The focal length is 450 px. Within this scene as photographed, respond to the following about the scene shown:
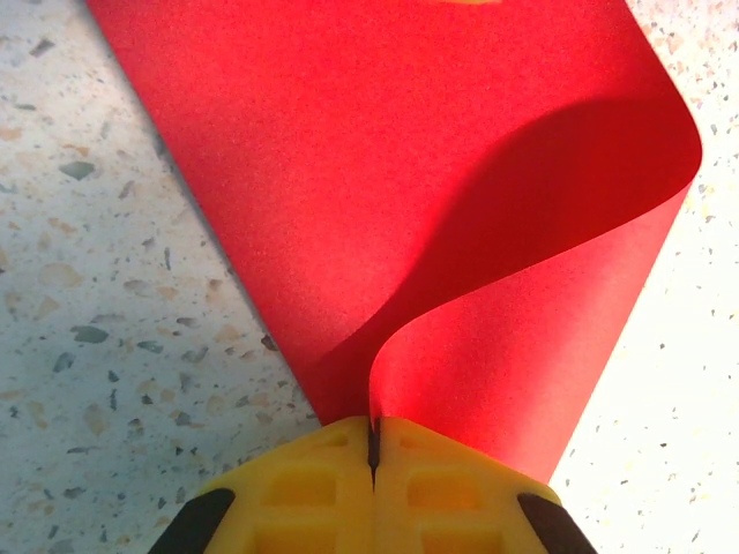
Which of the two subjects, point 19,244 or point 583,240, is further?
point 583,240

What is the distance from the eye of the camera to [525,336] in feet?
0.34

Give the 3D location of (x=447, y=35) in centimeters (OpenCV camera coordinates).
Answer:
(1.6, -4.8, 8.9)

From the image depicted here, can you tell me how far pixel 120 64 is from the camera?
0.07 m

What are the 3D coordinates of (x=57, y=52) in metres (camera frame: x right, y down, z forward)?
(-0.047, -0.033, 0.066)

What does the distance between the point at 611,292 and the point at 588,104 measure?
0.149 ft

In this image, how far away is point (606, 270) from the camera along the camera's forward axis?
0.11m

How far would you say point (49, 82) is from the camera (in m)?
0.07

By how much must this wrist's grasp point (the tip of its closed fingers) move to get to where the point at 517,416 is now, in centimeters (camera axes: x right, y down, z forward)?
(3.3, -0.2, 1.2)

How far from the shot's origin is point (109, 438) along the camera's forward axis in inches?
3.03

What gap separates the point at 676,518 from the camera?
0.14 meters

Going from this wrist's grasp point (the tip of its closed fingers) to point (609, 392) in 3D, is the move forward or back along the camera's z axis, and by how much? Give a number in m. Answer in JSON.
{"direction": "forward", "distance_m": 0.028}

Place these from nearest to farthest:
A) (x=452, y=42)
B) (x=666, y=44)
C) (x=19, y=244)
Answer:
1. (x=19, y=244)
2. (x=452, y=42)
3. (x=666, y=44)

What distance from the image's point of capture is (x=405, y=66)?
0.09 m

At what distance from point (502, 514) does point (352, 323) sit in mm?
44

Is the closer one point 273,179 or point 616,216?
point 273,179

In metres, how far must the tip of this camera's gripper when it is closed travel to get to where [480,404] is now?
0.03

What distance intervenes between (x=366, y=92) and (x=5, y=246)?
6.5cm

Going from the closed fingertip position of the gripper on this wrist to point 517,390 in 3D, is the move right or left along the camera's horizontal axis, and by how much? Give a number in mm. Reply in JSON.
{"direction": "right", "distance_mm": 33}

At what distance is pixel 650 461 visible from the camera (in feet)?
0.43

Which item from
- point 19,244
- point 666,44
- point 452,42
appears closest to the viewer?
point 19,244

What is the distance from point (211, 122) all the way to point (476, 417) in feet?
0.27

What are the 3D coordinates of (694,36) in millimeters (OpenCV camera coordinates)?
(82, -61, 113)

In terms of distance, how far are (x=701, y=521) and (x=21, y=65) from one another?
0.21 m

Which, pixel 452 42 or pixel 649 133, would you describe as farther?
pixel 649 133

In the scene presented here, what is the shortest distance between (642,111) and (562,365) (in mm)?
65

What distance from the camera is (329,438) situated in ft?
0.26
